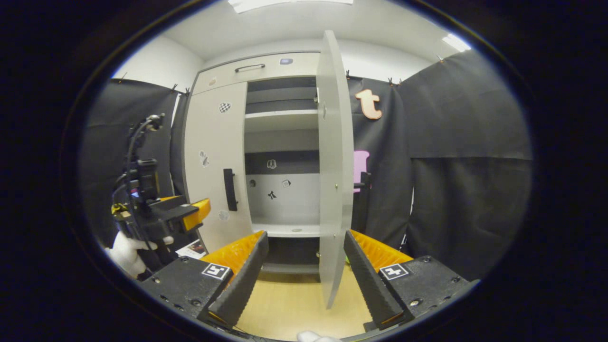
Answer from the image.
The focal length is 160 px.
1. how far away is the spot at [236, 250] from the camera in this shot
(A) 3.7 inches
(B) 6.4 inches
A
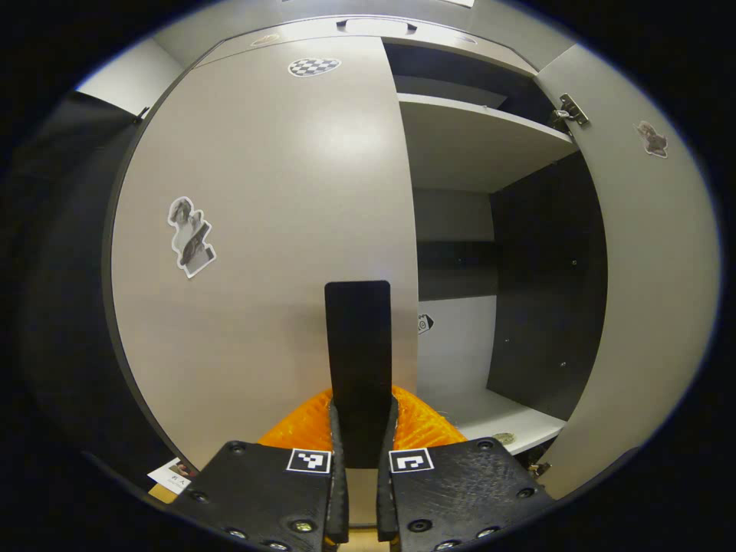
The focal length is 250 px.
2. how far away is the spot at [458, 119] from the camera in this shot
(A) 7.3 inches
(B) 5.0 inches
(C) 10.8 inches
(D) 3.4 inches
A
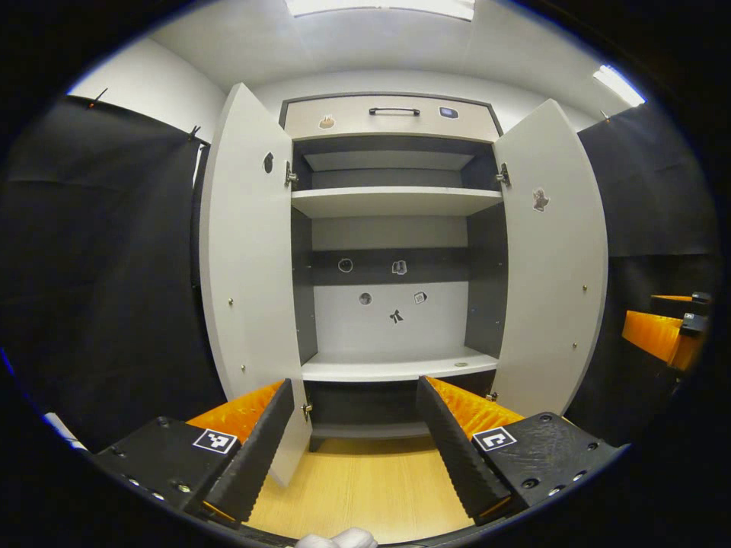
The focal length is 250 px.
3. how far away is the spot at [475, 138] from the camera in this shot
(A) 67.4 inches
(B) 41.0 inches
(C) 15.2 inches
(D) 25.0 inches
C
